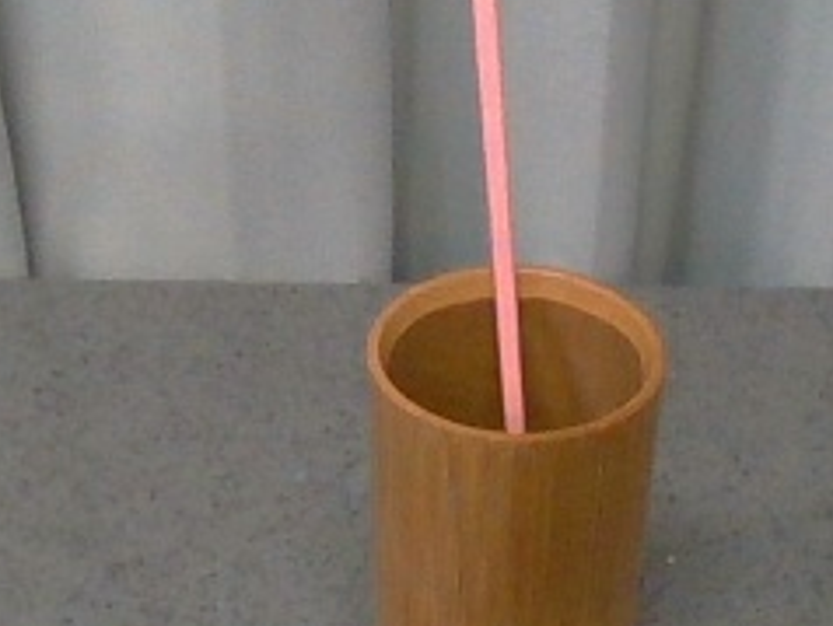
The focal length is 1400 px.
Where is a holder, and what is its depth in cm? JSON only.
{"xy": [505, 550], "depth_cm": 36.7}
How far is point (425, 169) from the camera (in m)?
0.664
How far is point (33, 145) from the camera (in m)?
0.644
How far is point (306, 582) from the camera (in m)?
0.484
